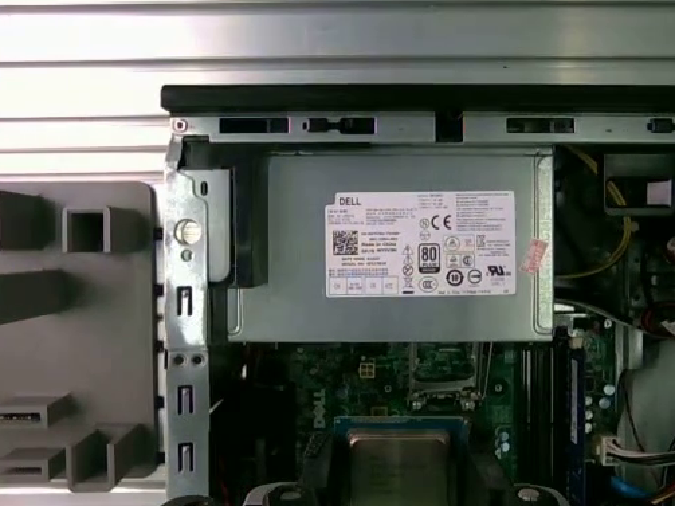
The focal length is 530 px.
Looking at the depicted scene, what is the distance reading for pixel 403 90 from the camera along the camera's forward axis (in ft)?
0.66

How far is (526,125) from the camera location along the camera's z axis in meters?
0.20

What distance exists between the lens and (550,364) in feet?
1.13

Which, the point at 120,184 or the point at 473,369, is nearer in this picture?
the point at 473,369

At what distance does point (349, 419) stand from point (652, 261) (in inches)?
11.47

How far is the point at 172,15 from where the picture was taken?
37.8 cm

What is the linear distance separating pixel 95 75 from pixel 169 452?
11.38 inches

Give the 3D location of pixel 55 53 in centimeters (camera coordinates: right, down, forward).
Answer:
(-20.0, -14.2, 38.5)

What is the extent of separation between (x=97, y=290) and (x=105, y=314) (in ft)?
0.06

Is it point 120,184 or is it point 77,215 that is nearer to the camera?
point 77,215

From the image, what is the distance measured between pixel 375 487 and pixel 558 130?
14.7cm

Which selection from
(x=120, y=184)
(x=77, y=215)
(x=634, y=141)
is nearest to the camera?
(x=634, y=141)

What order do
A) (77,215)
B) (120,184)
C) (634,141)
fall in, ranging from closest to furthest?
(634,141) < (77,215) < (120,184)

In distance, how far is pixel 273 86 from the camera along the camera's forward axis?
20.5 cm

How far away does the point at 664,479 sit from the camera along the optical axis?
0.31 meters

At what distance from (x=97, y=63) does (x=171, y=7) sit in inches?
2.60

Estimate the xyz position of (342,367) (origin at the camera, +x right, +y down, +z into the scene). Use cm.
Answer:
(0.4, 7.7, 36.0)

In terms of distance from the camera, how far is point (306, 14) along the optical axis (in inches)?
14.64

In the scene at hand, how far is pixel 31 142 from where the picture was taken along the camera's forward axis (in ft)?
1.27

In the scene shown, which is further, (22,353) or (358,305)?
(22,353)

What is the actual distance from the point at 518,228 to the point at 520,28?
21.7 centimetres

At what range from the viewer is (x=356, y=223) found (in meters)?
0.22

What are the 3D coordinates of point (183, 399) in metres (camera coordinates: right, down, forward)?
(-0.059, 0.056, 0.207)
